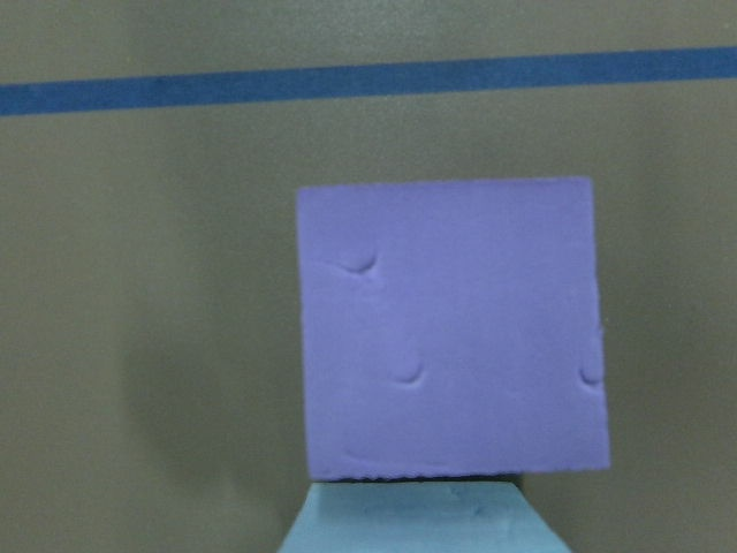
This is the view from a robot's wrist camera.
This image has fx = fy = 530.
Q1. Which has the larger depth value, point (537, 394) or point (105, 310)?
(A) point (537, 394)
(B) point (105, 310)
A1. B

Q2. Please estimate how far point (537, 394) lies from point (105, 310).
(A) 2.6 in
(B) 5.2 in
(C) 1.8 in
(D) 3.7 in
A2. B

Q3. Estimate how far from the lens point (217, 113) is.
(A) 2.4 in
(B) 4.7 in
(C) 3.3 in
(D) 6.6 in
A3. D

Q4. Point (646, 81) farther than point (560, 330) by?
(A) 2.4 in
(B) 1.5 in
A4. A

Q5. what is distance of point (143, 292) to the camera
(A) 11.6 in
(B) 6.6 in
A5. B

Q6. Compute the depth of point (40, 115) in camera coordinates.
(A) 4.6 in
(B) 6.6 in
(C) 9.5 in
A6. B

